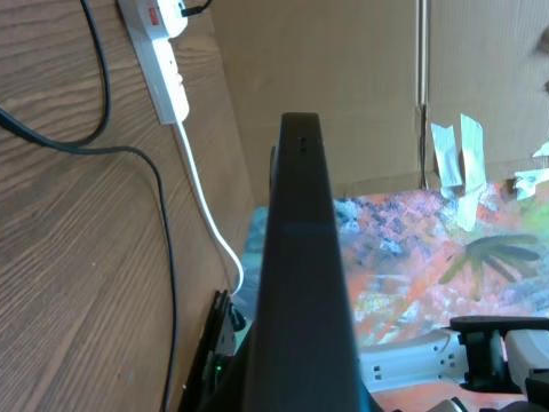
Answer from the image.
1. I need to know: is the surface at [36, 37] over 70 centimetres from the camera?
No.
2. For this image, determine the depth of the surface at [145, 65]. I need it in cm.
About 45 centimetres.
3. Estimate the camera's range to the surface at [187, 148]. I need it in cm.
About 54 centimetres.
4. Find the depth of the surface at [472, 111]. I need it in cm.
About 86 centimetres.
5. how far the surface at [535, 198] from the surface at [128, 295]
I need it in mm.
About 1043 millimetres.
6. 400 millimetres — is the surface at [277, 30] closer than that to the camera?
No.
